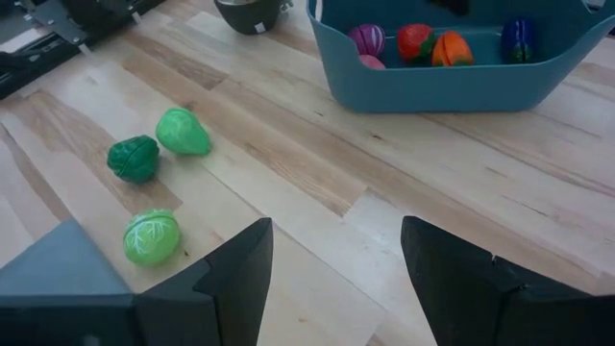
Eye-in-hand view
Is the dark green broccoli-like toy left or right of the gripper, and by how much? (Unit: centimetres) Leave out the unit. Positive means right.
-19.9
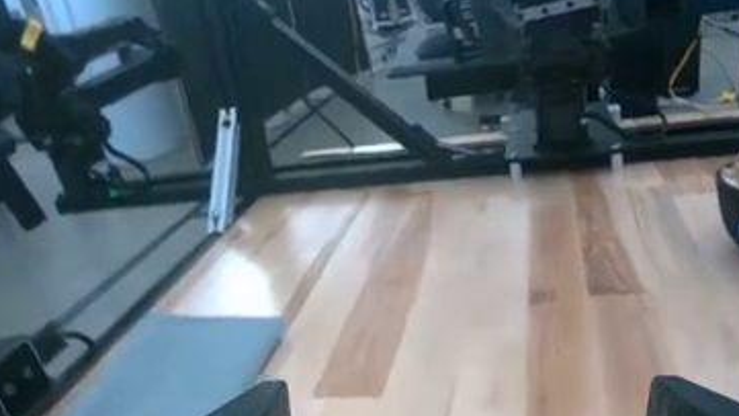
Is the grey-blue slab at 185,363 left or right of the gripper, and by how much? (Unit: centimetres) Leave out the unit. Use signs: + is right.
-16.2
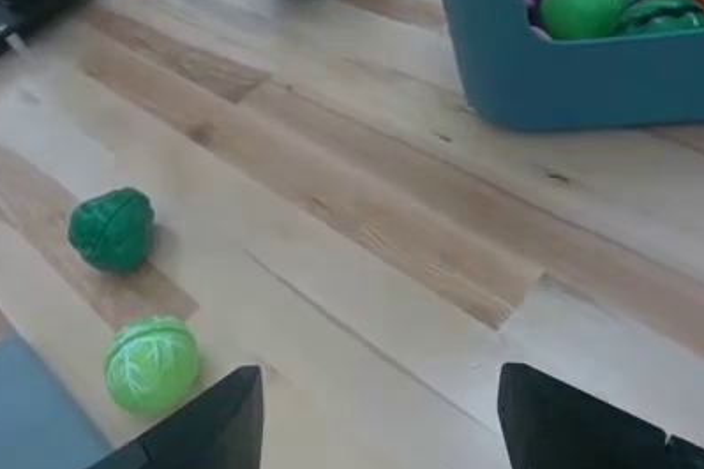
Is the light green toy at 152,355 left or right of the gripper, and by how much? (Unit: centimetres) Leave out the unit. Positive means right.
-9.8
